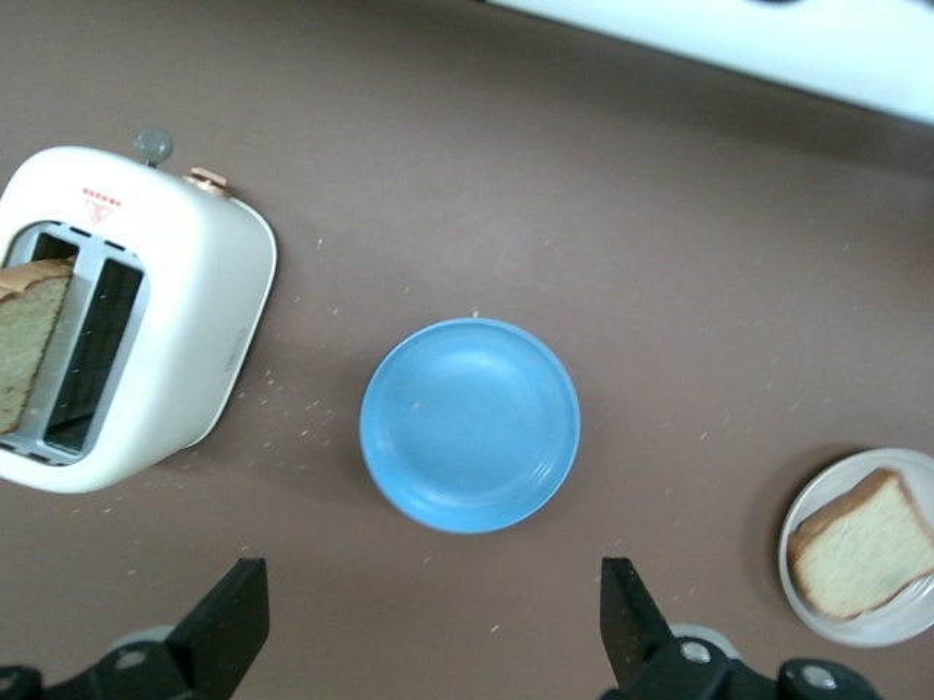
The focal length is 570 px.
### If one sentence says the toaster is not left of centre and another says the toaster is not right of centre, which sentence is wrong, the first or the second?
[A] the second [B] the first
B

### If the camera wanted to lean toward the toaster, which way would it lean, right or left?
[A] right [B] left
B

